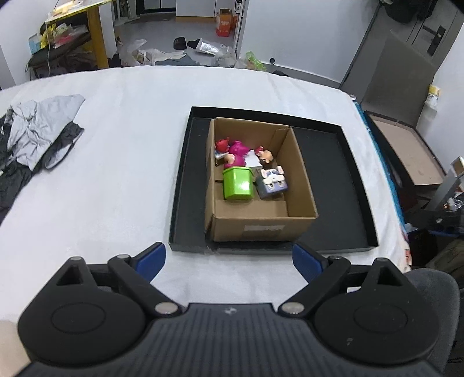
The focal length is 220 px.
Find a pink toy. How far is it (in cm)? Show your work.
Position in the image: (232, 160)
Opposite edges: (225, 161), (243, 159)
Apparent span = sqrt((243 - 225)**2 + (161 - 159)**2) = 18 px
Real span ~ 3.6 cm
Distance from the camera = focal length * real span / apparent span = 220 * 3.6 / 18 = 44.0 cm
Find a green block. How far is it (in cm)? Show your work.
Position in the image: (237, 185)
Opposite edges: (223, 183), (252, 182)
Apparent span = sqrt((252 - 223)**2 + (183 - 182)**2) = 29 px
Real span ~ 5.1 cm
Distance from the camera = focal length * real span / apparent span = 220 * 5.1 / 29 = 38.7 cm
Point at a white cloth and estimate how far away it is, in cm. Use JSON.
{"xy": [105, 203], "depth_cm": 38.0}
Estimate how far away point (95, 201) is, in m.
0.38
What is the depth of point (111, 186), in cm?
40.0
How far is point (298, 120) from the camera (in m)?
0.53
